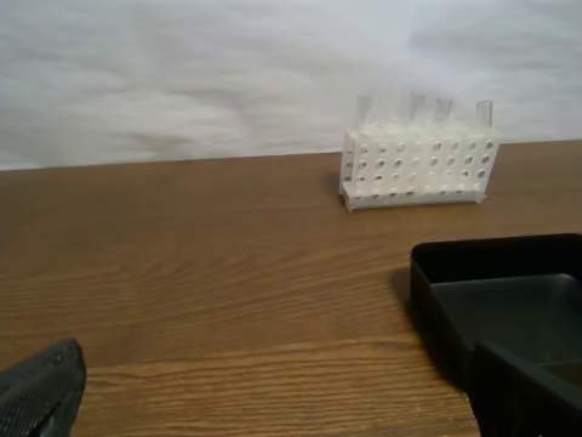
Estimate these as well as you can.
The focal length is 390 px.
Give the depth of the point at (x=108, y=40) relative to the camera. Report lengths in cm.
~51 cm.

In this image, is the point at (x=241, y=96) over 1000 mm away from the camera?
No.

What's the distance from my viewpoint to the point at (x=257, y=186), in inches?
~21 in.

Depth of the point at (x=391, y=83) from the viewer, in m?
~0.61 m.

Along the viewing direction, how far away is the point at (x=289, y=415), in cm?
~26 cm.

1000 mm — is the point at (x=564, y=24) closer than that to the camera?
Yes.

